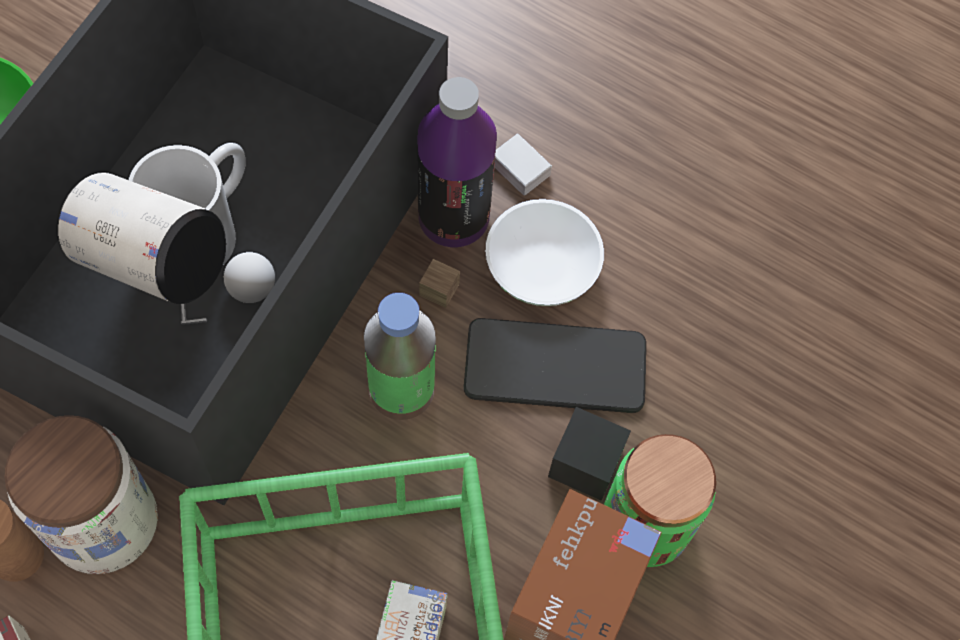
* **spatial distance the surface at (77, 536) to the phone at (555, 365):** 0.41 meters.
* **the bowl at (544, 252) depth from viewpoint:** 1.17 meters.
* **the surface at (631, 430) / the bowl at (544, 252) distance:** 0.18 meters.
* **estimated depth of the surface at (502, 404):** 1.12 meters.
